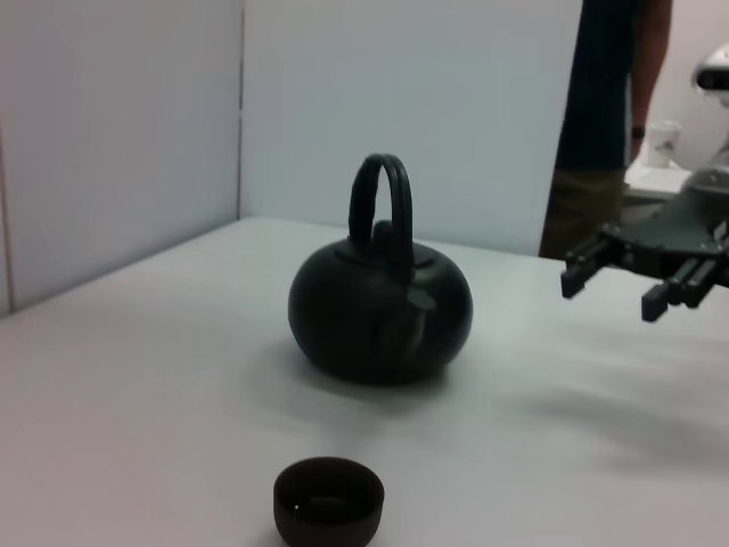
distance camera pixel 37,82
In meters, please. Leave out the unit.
0.560
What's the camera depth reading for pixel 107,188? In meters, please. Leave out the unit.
0.665
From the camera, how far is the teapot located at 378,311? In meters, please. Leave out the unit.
0.443
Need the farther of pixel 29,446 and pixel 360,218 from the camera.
pixel 360,218
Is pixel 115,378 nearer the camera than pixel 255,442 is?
No.
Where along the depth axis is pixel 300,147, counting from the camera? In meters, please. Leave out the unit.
0.898
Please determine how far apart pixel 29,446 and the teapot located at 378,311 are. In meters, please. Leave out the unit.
0.216
